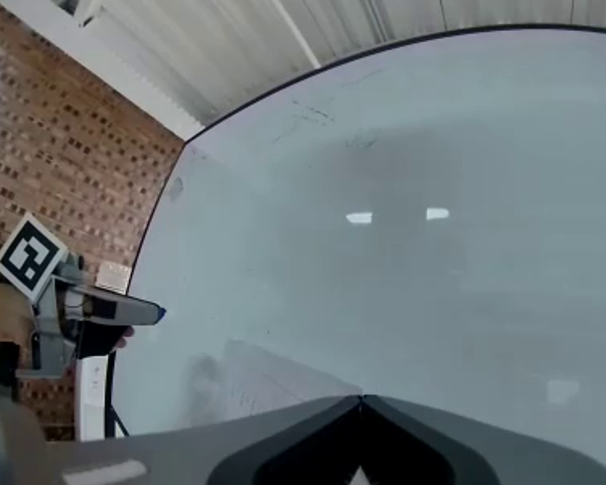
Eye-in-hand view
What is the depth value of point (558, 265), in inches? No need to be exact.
~5 in
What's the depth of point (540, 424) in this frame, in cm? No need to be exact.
~9 cm
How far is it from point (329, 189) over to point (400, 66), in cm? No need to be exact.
~25 cm
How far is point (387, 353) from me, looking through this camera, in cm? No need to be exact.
~19 cm
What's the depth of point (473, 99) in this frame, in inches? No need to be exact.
~9 in
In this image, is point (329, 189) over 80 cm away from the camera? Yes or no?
no
